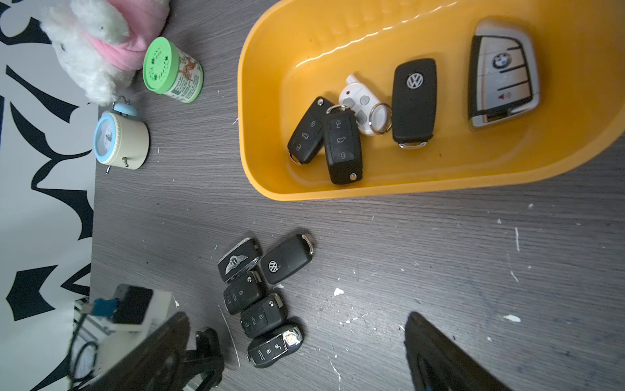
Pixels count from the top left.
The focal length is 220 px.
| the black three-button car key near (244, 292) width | 3.6 cm. |
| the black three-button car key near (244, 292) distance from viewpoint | 27.4 cm. |
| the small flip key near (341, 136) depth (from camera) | 20.3 cm. |
